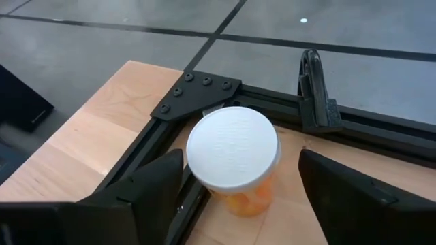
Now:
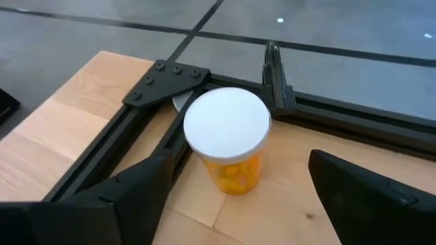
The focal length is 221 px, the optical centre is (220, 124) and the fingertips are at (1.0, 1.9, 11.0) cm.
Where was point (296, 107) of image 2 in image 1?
[341, 123]
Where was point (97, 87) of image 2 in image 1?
[126, 98]
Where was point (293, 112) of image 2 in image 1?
[339, 130]
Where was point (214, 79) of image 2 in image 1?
[247, 91]
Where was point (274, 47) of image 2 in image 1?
[314, 56]
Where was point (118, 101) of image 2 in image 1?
[146, 113]
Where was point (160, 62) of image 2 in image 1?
[189, 73]
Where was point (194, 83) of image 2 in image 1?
[225, 95]
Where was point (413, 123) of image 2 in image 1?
out of view
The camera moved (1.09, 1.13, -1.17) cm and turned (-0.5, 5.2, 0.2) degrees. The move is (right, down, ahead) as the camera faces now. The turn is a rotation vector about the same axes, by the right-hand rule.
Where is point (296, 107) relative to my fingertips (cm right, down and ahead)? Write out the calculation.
Match in image 1: (341, 123)
Lens distortion: small
Corrected for the turn = (341, 123) rotated by (0.5, -5.2, -0.2) degrees = (316, 121)
Disparity in x = 316 − 296 = 20 px
Pixels from centre = 316 − 220 = 96 px
Depth = (focal length × move right − pixels from centre × move ahead) ÷ disparity = (221 × 1.09 − 96 × (-1.17)) ÷ 20 = (240.89 − (-112.32)) ÷ 20 = 353.21 ÷ 20 = 17.7 cm
Right of the camera = (x − centre x) × depth ÷ focal length = (296 − 220) × 17.7 ÷ 221 = 6.1 cm
Down from the camera = (y − centre y) × depth ÷ focal length = (107 − 124) × 17.7 ÷ 221 = -1.4 cm
From the fingertips = (right, down, depth) − fingertips = (6.1, -1.4, 17.7) − (1.0, 1.9, 11.0) = (5.1, -3.3, 6.7) cm
Between the fingers? no
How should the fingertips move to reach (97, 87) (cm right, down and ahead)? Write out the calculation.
Match in image 1: (126, 98)
Lens distortion: small
Corrected for the turn = (126, 98) rotated by (0.5, -5.2, -0.2) degrees = (101, 95)
Disparity in y = 95 − 87 = 8 px, too small to triangulate
Depth ≈ 25.5 cm
Right of the camera = (x − centre x) × depth ÷ focal length = (97 − 220) × 25.5 ÷ 221 = -14.2 cm
Down from the camera = (y − centre y) × depth ÷ focal length = (87 − 124) × 25.5 ÷ 221 = -4.3 cm
From the fingertips = (right, down, depth) − fingertips = (-14.2, -4.3, 25.5) − (1.0, 1.9, 11.0) = (-15.2, -6.2, 14.5) cm
Between the fingers? no
